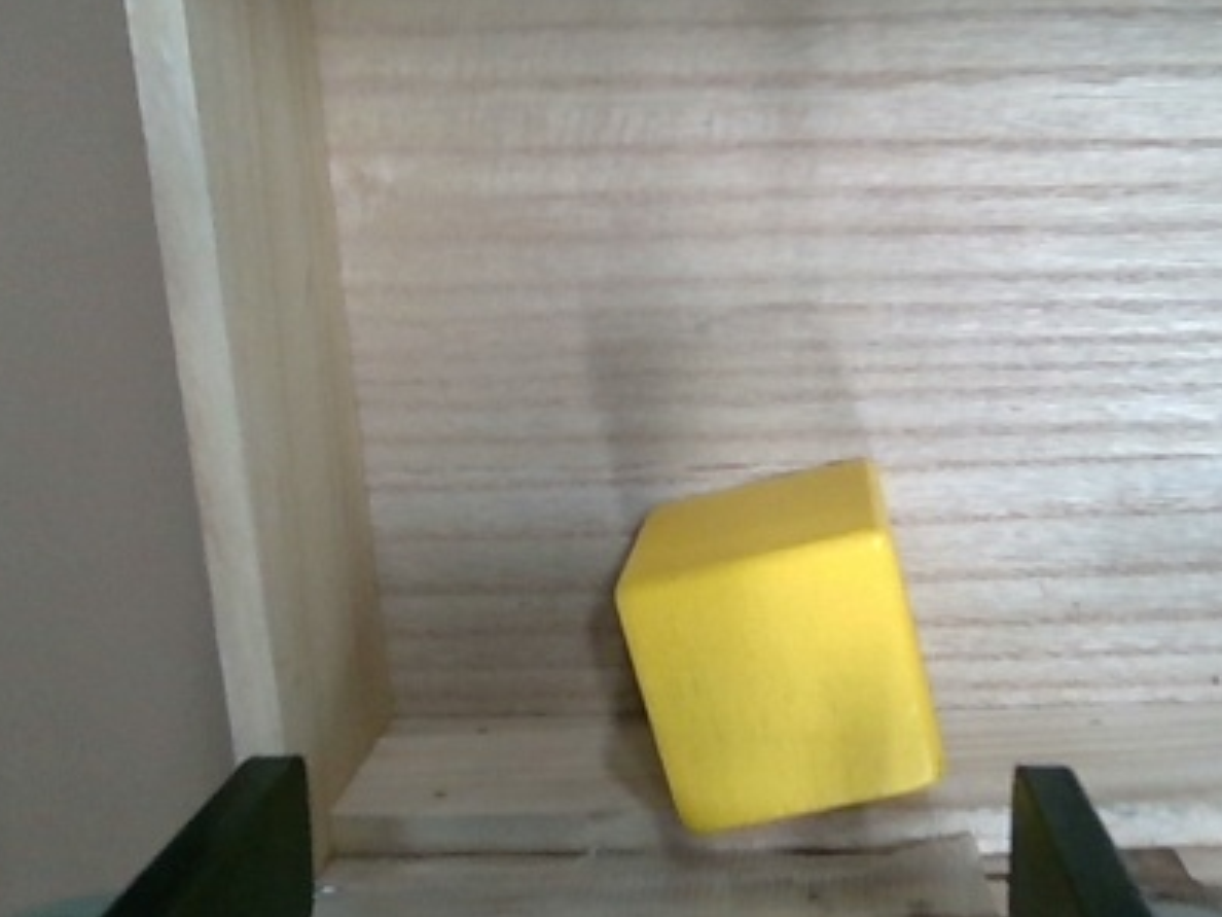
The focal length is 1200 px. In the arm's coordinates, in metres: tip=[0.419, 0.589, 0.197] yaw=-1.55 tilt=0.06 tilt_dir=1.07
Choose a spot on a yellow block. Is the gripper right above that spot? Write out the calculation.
Yellow block: at (766, 625)
Where the gripper would land: (700, 682)
Gap right in the image ≈ 0.012 m
Gap up in the image ≈ 0.011 m
Image right, in the arm's axes = (cos(yaw), sin(yaw)) = (cos(-1.55), sin(-1.55)) = (0.021, -1.000)
Image up, in the arm's axes = (-sin(yaw), cos(yaw)) = (1.000, 0.021)
Move = gap right × image right + gap up × image up = 0.012 × (0.021, -1.000) + 0.011 × (1.000, 0.021) = (0.011, -0.012) m
Goal = tip + move = (0.419, 0.589) + (0.011, -0.012) = (0.430, 0.577) m
Distance to move = √(0.011² + (-0.012)²) = 0.016 m
Lined up (within 0.02 m)? 0.016 < 0.02, so yes
